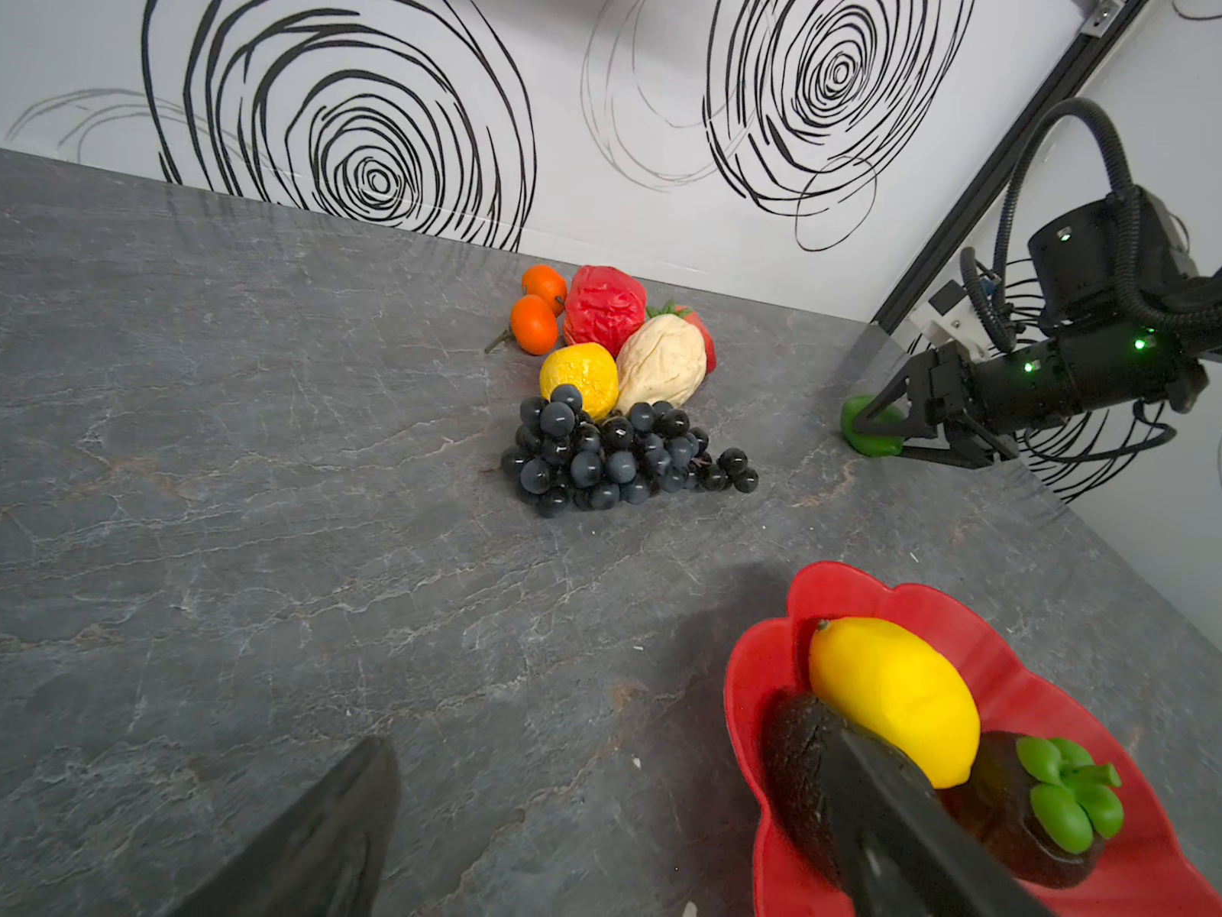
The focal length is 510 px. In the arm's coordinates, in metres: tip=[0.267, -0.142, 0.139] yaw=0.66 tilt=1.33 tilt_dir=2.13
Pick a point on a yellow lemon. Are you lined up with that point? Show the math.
Yellow lemon: at (881, 676)
Spot straight below the gripper: (476, 905)
Gap right in the picture ≈ 0.161 m
Gap up in the picture ≈ 0.077 m
Picture right, in the arm's axes = (cos(yaw), sin(yaw)) = (cos(0.66), sin(0.66)) = (0.790, 0.613)
Picture up, in the arm's axes = (-sin(yaw), cos(yaw)) = (-0.613, 0.790)
Move = gap right * picture right + gap up * picture up = 0.161 * (0.790, 0.613) + 0.077 * (-0.613, 0.790) = (0.080, 0.160) m
New position = tip + move = (0.267, -0.142) + (0.080, 0.160) = (0.347, 0.018) m
Distance to move = sqrt(0.080^2 + 0.160^2) = 0.179 m
Lined up (within 0.02 m)? 0.179 >= 0.02, so no
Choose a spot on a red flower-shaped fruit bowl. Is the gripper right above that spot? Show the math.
Red flower-shaped fruit bowl: at (1146, 880)
Spot straight below the gripper: (476, 905)
Gap right in the picture ≈ 0.306 m
Gap up in the picture ≈ 0.019 m
Picture right, in the arm's axes = (cos(yaw), sin(yaw)) = (cos(0.66), sin(0.66)) = (0.790, 0.613)
Picture up, in the arm's axes = (-sin(yaw), cos(yaw)) = (-0.613, 0.790)
Move = gap right * picture right + gap up * picture up = 0.306 * (0.790, 0.613) + 0.019 * (-0.613, 0.790) = (0.230, 0.203) m
New position = tip + move = (0.267, -0.142) + (0.230, 0.203) = (0.497, 0.061) m
Distance to move = sqrt(0.230^2 + 0.203^2) = 0.307 m
Lined up (within 0.02 m)? 0.307 >= 0.02, so no
